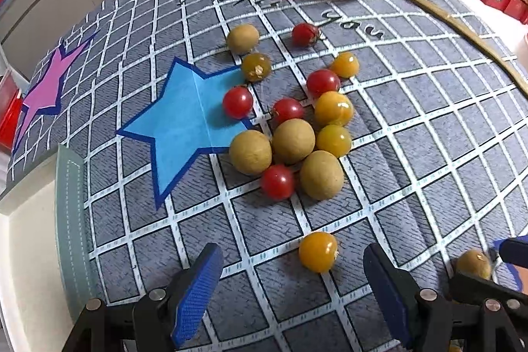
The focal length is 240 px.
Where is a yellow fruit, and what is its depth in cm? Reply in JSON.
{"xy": [319, 247], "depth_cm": 12.0}
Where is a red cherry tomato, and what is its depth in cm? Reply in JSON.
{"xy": [276, 180], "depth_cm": 13.0}
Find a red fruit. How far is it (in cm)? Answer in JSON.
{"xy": [324, 80], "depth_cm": 14.9}
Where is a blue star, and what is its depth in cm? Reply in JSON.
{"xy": [186, 124], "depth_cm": 16.0}
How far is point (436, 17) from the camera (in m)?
0.206
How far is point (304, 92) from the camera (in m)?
0.167
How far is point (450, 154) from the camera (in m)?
0.153
